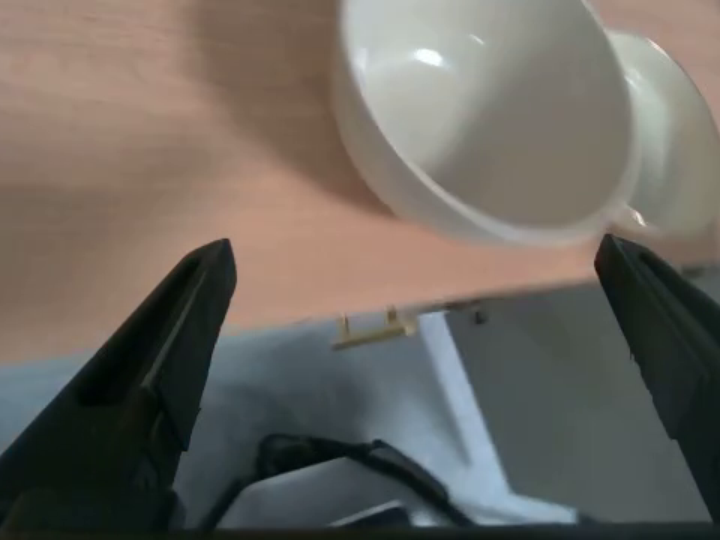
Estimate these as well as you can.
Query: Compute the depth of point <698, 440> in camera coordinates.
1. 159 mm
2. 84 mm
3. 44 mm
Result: 2. 84 mm
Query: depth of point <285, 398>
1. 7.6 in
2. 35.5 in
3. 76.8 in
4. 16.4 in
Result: 2. 35.5 in
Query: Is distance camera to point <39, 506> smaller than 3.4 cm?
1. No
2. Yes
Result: 1. No
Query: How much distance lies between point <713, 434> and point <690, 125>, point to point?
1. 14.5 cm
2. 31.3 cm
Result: 2. 31.3 cm
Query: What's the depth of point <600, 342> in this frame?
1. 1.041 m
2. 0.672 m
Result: 2. 0.672 m
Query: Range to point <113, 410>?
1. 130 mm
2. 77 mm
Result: 2. 77 mm
